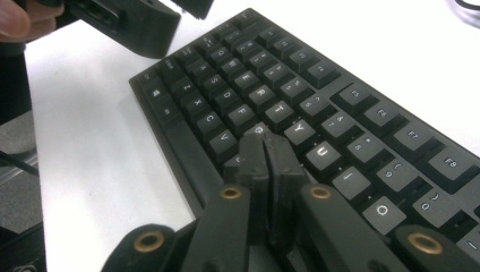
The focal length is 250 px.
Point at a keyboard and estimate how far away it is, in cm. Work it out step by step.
Location: (247, 82)
Edge pixels: (138, 98), (472, 153)
Span in the image = sqrt((472 - 138)^2 + (153 - 98)^2) = 338 px
True span: about 20.7 cm
Depth = focal length * true span / span in the image = 250 * 20.7 / 338 = 15.3 cm
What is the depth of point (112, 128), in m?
0.201
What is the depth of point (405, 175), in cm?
11.4
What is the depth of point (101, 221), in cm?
15.7
